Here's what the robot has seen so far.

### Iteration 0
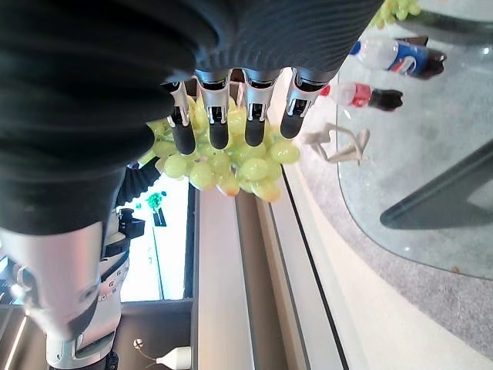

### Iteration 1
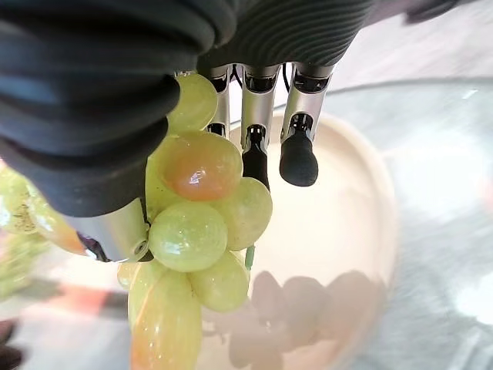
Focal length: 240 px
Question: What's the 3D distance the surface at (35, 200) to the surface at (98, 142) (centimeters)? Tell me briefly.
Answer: Best guess: 4.9 cm.

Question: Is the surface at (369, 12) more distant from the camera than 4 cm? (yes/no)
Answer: yes

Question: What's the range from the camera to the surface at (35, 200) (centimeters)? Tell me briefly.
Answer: Maybe 7.7 cm.

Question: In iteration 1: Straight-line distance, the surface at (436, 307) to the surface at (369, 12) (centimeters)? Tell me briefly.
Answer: 12.8 cm or so.

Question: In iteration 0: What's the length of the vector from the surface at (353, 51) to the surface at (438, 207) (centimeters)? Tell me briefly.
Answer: Around 40.2 cm.

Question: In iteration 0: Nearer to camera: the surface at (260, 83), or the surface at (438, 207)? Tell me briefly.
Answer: It's the surface at (260, 83).

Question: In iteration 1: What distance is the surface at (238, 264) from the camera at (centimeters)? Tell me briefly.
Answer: Looks like 9.9 cm.

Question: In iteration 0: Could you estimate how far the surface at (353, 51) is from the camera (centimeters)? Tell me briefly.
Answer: It's roughly 49.3 cm from the lens.

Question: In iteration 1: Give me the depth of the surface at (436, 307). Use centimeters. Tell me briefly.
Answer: The surface at (436, 307) sits about 11.6 cm away.

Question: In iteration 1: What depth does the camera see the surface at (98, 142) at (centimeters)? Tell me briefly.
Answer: It's about 4.8 cm away.

